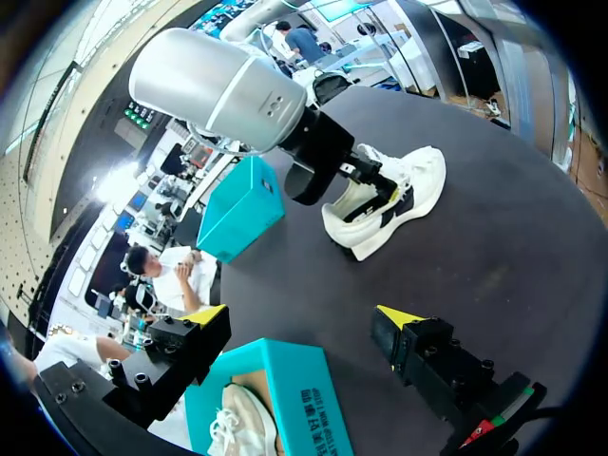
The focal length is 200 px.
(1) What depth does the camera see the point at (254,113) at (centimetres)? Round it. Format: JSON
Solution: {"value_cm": 16}
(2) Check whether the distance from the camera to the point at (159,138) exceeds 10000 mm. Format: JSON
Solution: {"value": false}
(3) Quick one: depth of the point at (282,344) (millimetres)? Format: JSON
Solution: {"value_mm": 260}
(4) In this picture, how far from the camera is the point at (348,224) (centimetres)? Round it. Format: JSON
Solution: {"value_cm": 33}
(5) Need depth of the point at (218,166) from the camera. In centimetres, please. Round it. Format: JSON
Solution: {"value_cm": 240}
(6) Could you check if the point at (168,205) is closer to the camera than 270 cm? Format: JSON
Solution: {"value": false}
